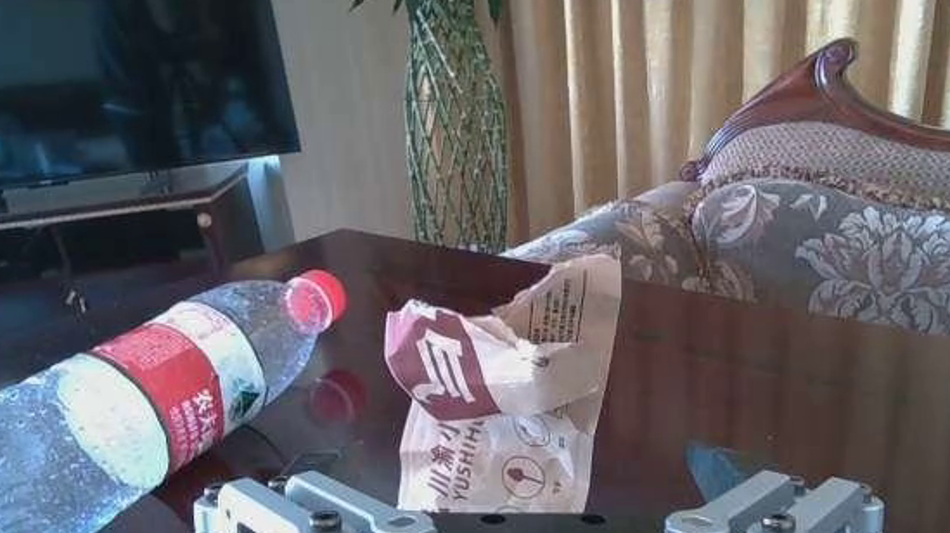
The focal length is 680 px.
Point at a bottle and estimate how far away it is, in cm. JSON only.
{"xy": [54, 454], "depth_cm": 23.5}
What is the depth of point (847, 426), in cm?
27.3
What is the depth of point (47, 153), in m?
2.011
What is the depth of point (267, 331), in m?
0.325
